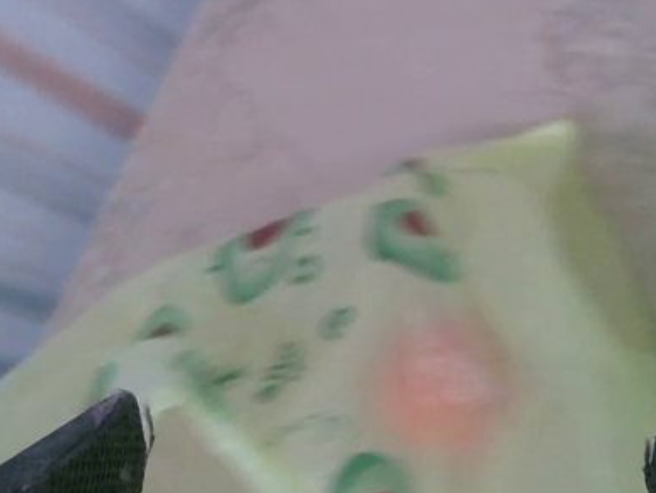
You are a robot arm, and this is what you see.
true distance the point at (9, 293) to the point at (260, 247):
49.9 centimetres
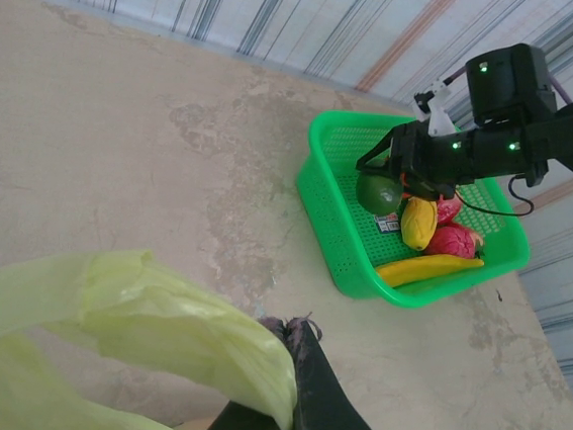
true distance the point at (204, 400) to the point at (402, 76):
69.3 centimetres
